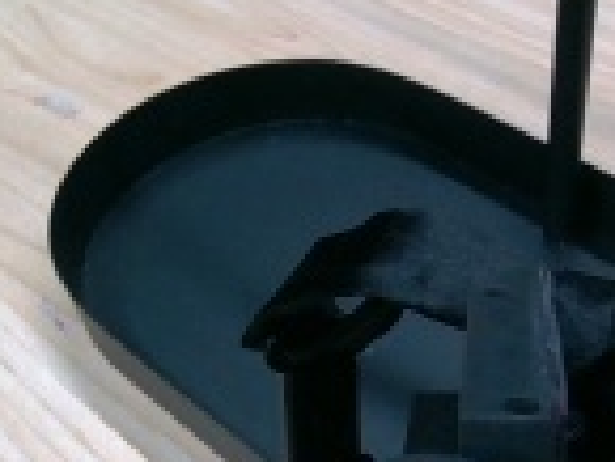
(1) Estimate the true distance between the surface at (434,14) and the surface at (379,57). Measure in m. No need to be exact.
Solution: approx. 0.04 meters
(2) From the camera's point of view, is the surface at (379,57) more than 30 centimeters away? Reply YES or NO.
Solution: YES
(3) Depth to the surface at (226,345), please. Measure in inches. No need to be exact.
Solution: approx. 13 inches
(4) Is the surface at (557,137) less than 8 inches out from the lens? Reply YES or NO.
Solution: NO
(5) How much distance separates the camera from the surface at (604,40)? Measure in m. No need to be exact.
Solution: approx. 0.43 meters
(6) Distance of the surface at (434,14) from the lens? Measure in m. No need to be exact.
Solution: approx. 0.46 meters
